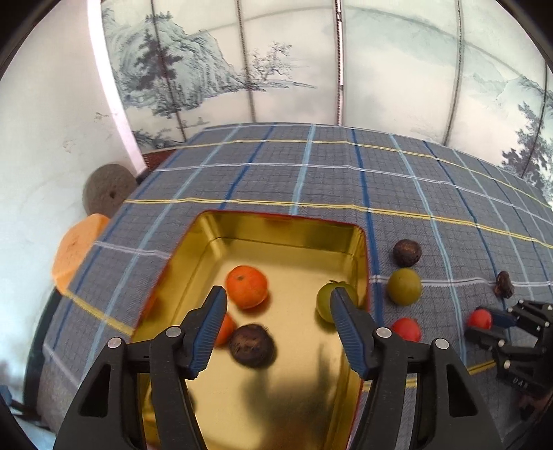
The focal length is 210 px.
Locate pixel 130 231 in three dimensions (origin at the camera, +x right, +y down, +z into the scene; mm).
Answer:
(-242, -6, 291)

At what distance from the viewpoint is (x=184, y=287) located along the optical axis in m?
0.207

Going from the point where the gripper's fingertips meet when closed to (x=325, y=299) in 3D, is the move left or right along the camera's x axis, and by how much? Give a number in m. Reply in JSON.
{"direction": "right", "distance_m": 0.040}

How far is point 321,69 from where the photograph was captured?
0.635m

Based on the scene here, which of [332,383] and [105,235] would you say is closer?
[332,383]

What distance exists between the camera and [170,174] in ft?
1.298

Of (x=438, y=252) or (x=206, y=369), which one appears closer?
(x=206, y=369)

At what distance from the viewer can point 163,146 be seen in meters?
1.261

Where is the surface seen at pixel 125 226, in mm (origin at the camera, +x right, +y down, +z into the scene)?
(-263, -14, 301)

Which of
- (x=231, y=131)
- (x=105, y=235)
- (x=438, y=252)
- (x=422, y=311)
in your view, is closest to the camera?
(x=422, y=311)

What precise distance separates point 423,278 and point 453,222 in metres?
0.136

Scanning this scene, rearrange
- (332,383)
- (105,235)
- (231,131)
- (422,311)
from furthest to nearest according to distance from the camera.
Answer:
1. (231,131)
2. (105,235)
3. (422,311)
4. (332,383)

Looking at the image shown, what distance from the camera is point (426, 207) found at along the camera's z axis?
0.270 m

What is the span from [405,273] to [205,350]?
0.177m

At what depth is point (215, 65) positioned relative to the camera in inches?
31.73

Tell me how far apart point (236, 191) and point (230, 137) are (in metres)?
0.248

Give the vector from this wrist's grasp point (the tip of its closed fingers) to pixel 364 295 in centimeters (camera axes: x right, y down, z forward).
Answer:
(7.0, 1.3, 2.5)

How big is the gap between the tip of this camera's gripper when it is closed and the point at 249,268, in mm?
68

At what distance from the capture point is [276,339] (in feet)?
0.580

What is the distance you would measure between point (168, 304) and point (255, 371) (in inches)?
4.08

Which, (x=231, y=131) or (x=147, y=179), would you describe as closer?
(x=147, y=179)

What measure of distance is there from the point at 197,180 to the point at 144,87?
1204 millimetres

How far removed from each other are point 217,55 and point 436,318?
1.248 metres

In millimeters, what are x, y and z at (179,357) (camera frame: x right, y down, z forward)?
(-35, 43, 60)

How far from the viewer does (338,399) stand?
0.435 feet

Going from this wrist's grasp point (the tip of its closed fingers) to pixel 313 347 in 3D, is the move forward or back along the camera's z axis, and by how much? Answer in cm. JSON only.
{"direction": "forward", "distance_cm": 3.8}

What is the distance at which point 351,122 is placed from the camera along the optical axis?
0.744 m
